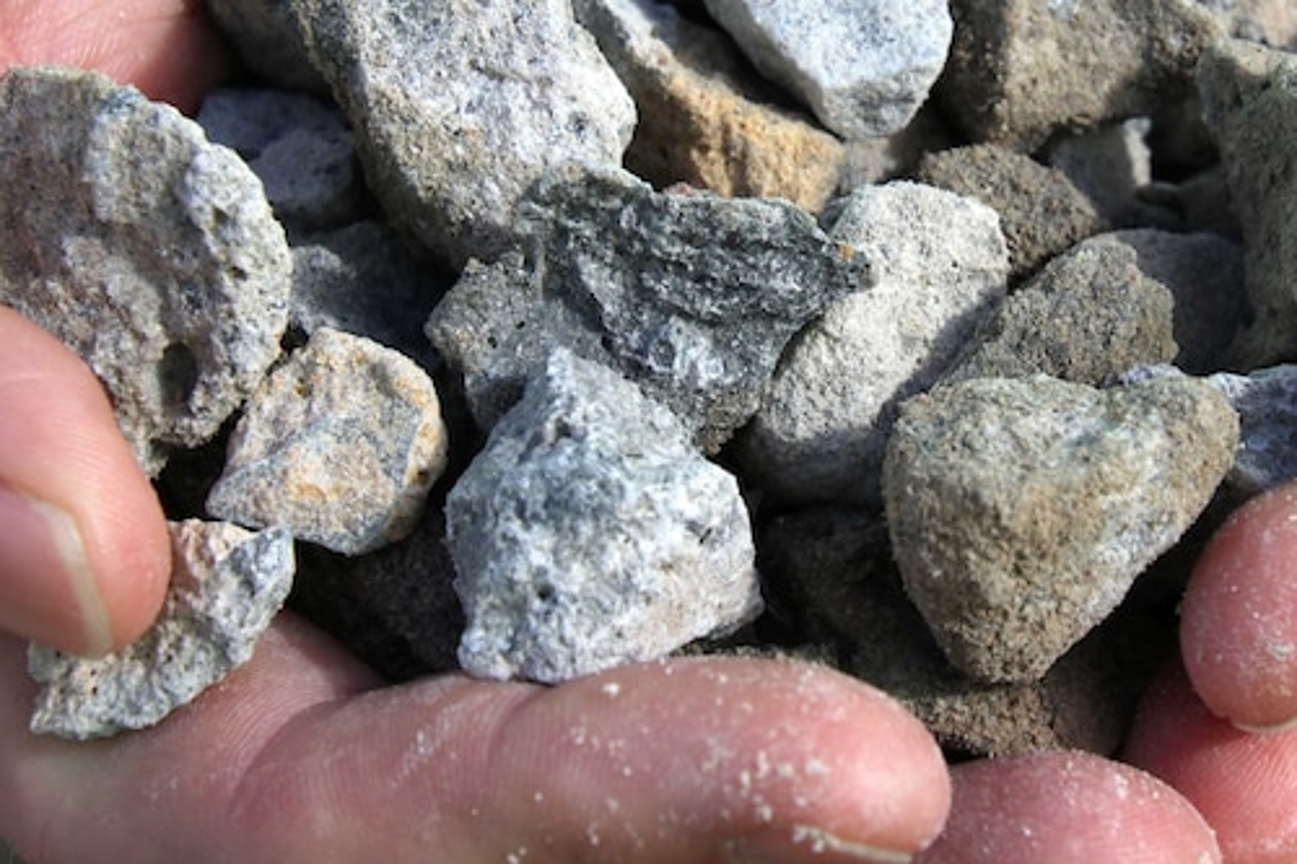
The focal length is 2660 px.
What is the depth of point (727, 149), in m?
0.23
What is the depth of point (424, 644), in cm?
20.5
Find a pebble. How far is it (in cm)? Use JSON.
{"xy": [128, 250], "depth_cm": 20.4}
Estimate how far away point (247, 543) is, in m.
0.20
